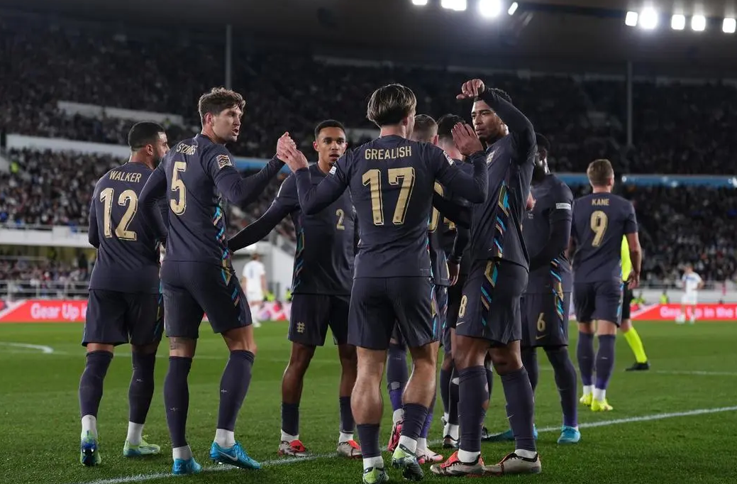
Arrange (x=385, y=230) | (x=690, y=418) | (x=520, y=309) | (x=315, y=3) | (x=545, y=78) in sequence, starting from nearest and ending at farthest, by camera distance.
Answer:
(x=385, y=230) → (x=520, y=309) → (x=690, y=418) → (x=315, y=3) → (x=545, y=78)

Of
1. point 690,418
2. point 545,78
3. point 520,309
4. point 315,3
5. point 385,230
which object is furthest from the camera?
point 545,78

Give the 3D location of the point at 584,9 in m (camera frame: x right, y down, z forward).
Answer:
(8.58, -9.22, 42.10)

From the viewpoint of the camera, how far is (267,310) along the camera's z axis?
112ft

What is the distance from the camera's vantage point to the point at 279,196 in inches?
277

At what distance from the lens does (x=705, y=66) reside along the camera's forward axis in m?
52.9

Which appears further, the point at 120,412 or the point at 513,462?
the point at 120,412

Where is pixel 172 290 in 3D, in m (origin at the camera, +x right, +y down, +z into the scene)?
(-1.17, 0.29, 6.36)

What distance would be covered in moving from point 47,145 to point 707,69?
32365 mm

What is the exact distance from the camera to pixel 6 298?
32.8 meters

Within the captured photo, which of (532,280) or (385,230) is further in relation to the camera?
(532,280)

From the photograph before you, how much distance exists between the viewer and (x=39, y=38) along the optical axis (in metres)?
44.3

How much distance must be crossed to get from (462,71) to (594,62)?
669 cm

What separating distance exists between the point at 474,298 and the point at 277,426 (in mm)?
2992

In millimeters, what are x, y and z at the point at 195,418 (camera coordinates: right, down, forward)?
(-1469, 1496, 9107)

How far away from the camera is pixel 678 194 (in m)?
51.4

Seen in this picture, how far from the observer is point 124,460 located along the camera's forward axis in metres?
6.78

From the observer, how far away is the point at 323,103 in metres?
49.2

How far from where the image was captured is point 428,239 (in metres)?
6.46

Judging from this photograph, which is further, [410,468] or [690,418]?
[690,418]

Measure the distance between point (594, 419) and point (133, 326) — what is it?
4.10 m

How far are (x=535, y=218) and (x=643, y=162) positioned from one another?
44928mm

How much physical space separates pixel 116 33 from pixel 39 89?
5.88 m
